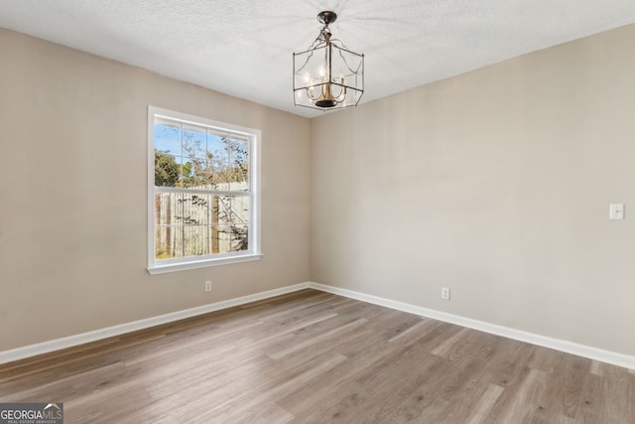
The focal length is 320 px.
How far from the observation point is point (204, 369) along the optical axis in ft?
7.96

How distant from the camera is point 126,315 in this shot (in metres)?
3.14

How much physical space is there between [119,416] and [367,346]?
1899 mm

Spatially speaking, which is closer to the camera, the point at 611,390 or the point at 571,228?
the point at 611,390

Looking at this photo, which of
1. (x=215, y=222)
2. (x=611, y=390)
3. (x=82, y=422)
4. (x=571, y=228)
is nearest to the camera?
(x=82, y=422)

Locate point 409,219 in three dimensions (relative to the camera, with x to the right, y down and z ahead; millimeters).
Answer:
(1101, 95, 3818)

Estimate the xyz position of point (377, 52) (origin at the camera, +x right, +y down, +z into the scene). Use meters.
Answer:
(0.55, -1.46, 2.90)

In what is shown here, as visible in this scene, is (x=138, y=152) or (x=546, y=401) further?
(x=138, y=152)

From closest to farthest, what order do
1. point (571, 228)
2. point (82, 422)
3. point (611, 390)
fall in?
point (82, 422)
point (611, 390)
point (571, 228)

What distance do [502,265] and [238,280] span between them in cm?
299

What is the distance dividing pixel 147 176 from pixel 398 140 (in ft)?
9.39

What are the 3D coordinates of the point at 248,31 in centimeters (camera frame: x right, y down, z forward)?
(-55, -145, 255)

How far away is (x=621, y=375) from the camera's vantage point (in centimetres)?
235

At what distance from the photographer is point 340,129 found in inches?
178

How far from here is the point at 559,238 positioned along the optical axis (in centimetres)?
278

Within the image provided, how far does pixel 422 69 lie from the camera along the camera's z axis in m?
3.25

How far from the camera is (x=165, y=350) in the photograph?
9.05 ft

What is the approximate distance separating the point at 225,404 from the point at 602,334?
2957 mm

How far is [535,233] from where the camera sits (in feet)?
9.53

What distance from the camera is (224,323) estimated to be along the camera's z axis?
3396 millimetres

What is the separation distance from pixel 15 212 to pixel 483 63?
435 cm

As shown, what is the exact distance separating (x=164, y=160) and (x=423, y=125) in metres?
2.94

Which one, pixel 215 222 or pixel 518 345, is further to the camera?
pixel 215 222
